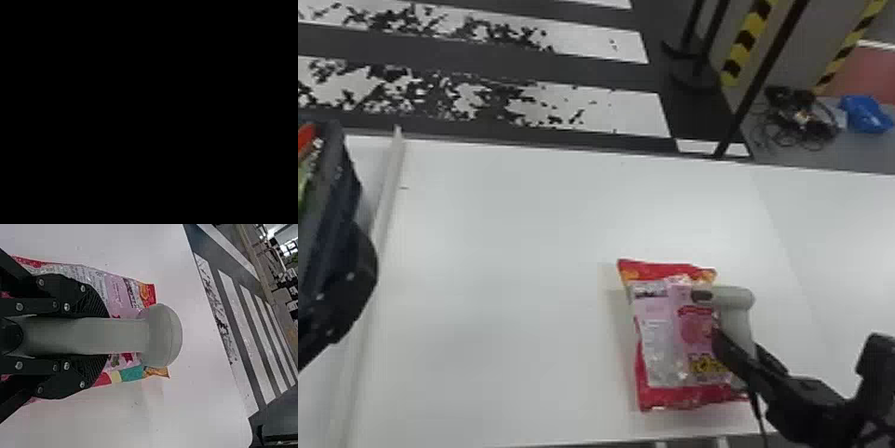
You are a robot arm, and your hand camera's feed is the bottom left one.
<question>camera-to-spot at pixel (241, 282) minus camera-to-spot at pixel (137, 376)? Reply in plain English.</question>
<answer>Looks like 12.6 feet.</answer>
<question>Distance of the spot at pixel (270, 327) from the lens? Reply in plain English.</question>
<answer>Somewhere near 15.1 feet.</answer>
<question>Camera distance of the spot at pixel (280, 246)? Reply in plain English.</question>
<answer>About 38.2 feet.</answer>
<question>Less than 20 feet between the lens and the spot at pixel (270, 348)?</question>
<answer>yes</answer>
